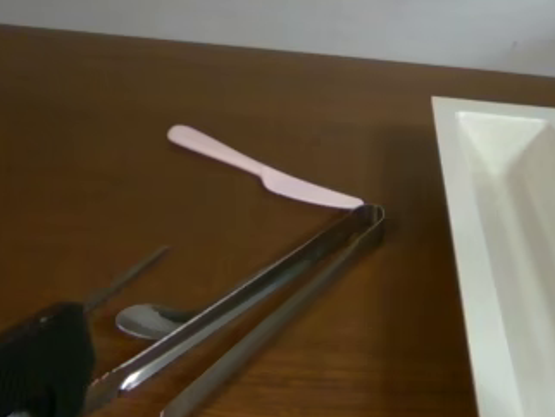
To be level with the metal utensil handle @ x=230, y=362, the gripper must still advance 126 millimeters.
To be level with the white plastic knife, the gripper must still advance 277 millimeters.
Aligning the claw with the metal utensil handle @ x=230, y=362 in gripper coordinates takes 64 millimeters left and 152 millimeters down.
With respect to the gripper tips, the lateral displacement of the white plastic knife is 54 millimeters left.
